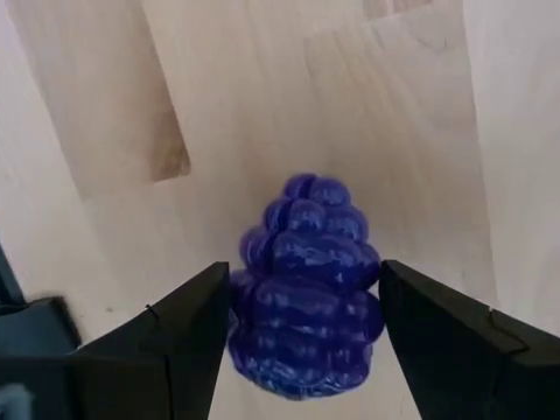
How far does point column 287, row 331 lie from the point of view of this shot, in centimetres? 10 cm
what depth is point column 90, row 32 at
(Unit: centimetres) 12 cm
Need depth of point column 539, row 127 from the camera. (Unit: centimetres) 12 cm
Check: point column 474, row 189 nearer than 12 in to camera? Yes
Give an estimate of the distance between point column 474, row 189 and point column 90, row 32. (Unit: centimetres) 14 cm
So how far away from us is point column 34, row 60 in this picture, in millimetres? 130 mm
